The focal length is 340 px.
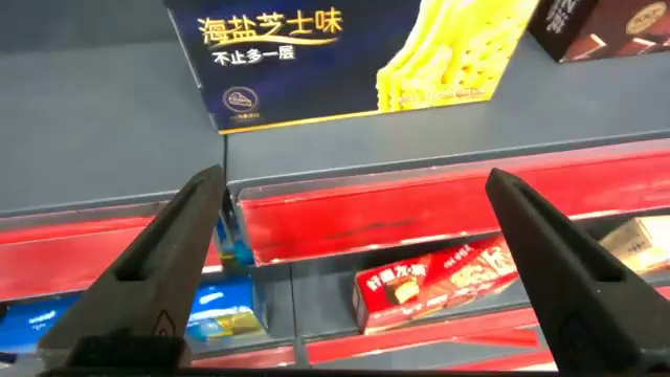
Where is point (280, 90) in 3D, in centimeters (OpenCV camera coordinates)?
(-2.8, -5.0, 17.7)

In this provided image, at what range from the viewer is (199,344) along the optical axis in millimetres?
505

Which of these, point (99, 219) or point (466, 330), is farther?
point (466, 330)

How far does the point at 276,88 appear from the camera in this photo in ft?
0.576

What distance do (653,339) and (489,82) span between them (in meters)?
0.164

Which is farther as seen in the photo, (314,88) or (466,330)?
(466,330)

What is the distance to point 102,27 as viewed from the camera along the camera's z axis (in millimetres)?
252

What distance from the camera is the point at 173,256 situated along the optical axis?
8.5 cm

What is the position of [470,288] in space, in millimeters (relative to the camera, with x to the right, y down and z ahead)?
(190, 140, 471)

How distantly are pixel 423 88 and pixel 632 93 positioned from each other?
14.0cm

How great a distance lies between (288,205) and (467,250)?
376 mm

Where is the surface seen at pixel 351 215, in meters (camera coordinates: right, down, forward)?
(0.010, 0.015, 0.184)

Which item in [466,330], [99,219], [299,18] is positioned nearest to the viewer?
[299,18]

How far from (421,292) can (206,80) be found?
38.8cm

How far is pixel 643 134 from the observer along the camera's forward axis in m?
0.197

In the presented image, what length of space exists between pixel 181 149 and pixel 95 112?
66 millimetres

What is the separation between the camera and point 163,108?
8.18 inches

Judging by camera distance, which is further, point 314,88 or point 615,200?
point 615,200

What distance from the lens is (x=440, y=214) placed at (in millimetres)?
193

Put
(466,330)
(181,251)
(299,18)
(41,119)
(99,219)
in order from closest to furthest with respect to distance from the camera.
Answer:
(181,251) → (299,18) → (99,219) → (41,119) → (466,330)

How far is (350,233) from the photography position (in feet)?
0.624

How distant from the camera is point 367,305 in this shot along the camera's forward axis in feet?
1.464

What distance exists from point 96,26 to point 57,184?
5.70 inches
